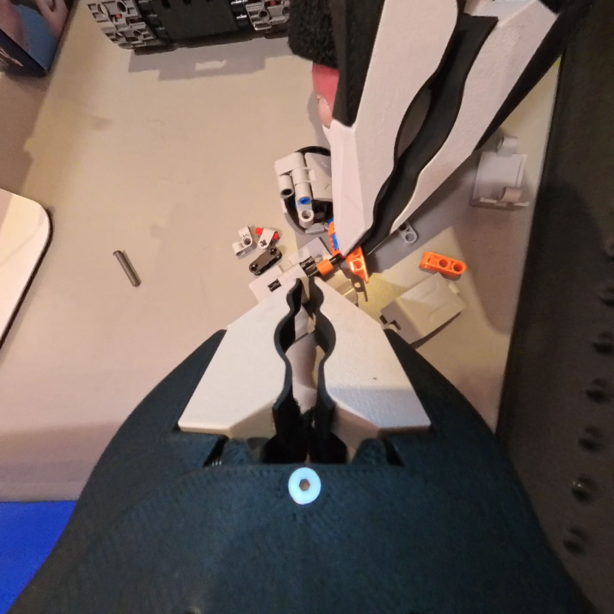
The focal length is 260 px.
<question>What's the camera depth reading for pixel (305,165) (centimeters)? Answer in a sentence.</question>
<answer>Pixel (305,165) appears at a camera distance of 13.7 cm.</answer>
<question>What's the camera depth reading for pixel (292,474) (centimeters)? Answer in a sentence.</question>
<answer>Pixel (292,474) appears at a camera distance of 5.1 cm.</answer>
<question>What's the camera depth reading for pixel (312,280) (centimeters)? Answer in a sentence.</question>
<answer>Pixel (312,280) appears at a camera distance of 12.9 cm.</answer>
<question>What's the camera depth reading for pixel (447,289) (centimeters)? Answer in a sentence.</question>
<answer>Pixel (447,289) appears at a camera distance of 14.2 cm.</answer>
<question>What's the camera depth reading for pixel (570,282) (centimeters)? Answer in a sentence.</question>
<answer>Pixel (570,282) appears at a camera distance of 12.7 cm.</answer>
